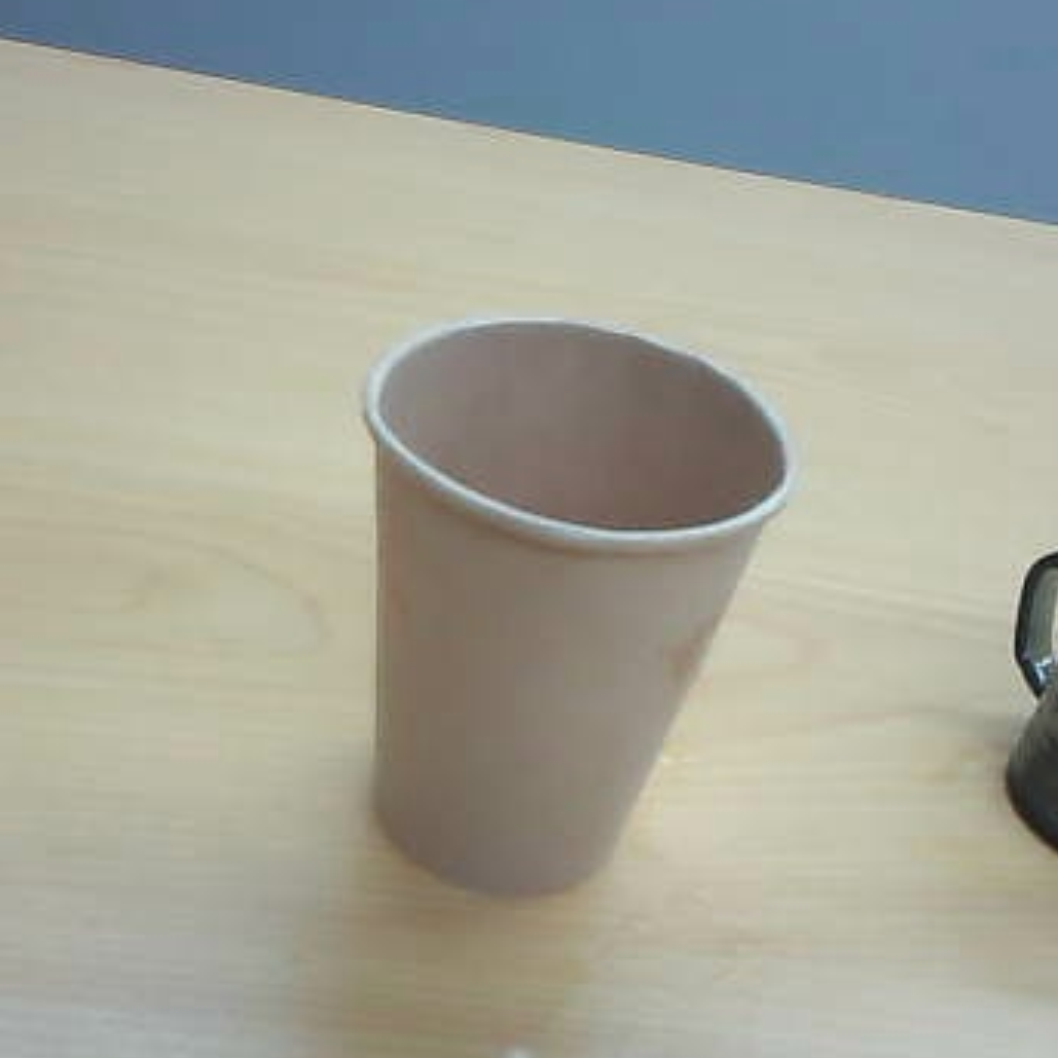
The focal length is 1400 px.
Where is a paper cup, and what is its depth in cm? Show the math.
Location: (581, 479)
Endpoints: (575, 326), (589, 875)
Size in pixels = sqrt((589 - 575)**2 + (875 - 326)**2) = 549 px
Physical size ~ 10.6 cm
Depth = focal length * physical size / size in pixels = 1400 * 10.6 / 549 = 27.0 cm
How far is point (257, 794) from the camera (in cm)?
28.3
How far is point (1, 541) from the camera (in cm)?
33.3
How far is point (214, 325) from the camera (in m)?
0.439
